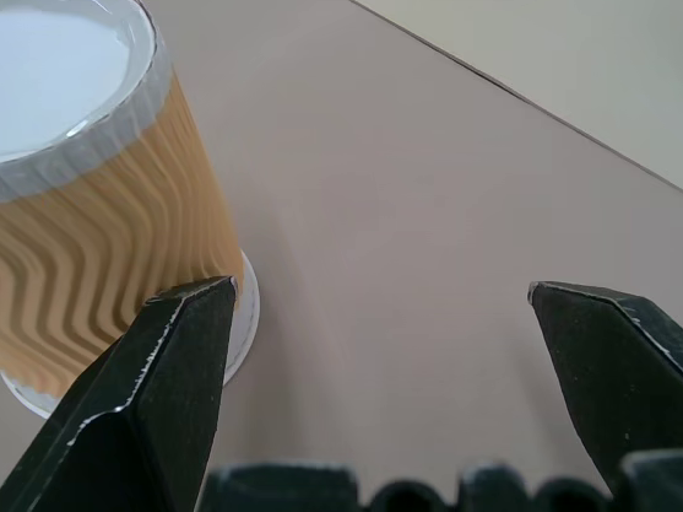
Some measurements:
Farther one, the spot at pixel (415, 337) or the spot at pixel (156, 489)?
the spot at pixel (415, 337)
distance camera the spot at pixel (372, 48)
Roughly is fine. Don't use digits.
two hundred forty-four millimetres
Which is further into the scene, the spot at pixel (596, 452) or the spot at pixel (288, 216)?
the spot at pixel (288, 216)
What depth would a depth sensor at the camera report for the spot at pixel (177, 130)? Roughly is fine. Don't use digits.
ninety-four millimetres
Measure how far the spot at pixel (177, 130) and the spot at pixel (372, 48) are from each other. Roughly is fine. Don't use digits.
one hundred seventy-seven millimetres
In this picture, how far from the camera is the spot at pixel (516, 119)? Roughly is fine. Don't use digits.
two hundred twenty-four millimetres
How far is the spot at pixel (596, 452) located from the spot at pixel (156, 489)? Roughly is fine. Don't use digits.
sixty-seven millimetres
